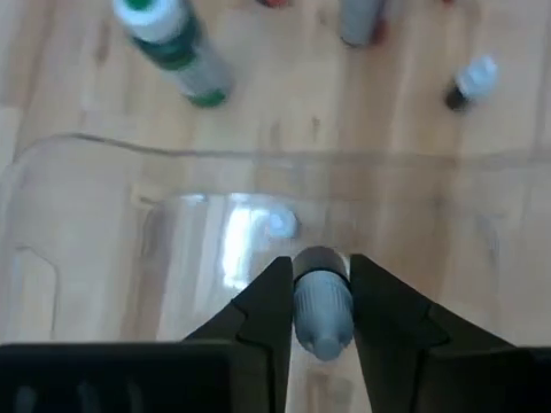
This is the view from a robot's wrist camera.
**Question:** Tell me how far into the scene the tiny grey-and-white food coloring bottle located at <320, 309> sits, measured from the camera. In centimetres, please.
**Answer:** 8.8

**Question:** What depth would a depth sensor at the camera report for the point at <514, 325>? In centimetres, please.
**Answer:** 22.2

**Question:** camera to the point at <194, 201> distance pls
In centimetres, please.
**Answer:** 25.5

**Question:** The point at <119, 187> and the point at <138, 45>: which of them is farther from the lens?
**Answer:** point at <119, 187>

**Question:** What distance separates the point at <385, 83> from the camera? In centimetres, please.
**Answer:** 24.5

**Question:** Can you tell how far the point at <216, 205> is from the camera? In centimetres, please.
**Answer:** 25.3

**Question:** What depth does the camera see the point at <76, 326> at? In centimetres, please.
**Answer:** 25.8

